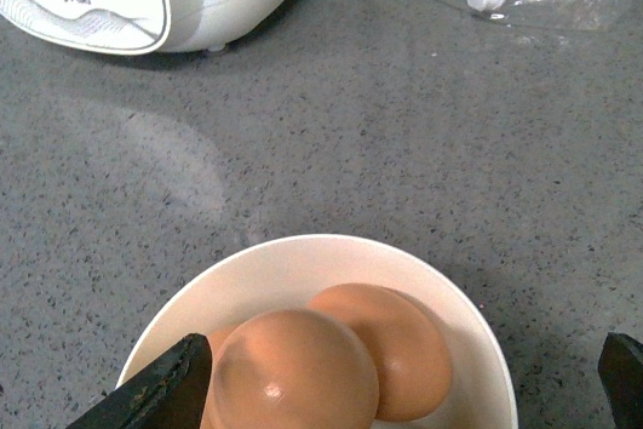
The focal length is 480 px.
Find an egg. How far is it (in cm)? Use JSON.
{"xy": [406, 343], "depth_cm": 15.3}
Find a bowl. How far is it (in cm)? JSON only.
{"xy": [281, 273], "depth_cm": 17.3}
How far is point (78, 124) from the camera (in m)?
0.294
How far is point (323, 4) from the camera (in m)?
0.368
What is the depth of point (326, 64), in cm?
31.9
